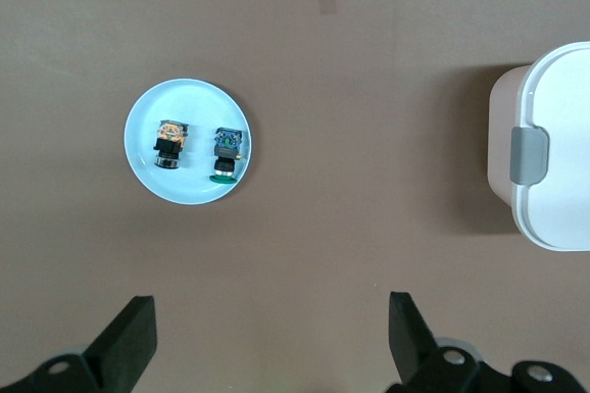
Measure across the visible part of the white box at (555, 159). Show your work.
True span ≈ 22.7 cm
Opposite edges: (555, 49), (555, 250)
Span in pixels = 250 - 49 = 201 px
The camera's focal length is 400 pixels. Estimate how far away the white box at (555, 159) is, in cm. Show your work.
Distance from the camera = focal length × true span / span in pixels = 400 × 22.7 / 201 = 45.2 cm
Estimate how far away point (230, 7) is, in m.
0.55
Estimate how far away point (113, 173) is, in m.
0.60
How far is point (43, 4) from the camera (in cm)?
55.8
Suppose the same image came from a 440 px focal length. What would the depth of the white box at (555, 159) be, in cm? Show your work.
Distance from the camera = focal length × true span / span in pixels = 440 × 22.7 / 201 = 49.7 cm
